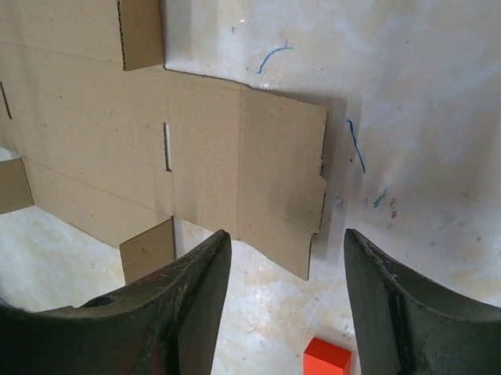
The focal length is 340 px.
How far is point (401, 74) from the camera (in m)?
0.129
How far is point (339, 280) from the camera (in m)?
0.178
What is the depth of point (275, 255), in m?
0.183
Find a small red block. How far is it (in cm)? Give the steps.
Position in the image: (326, 358)
Endpoints: (304, 356), (350, 357)
Span in pixels = √((350 − 304)² + (357 − 356)²) = 46 px
Actual span ≈ 2.6 cm
Depth = focal length × actual span ÷ span in pixels = 340 × 2.6 ÷ 46 = 19.2 cm
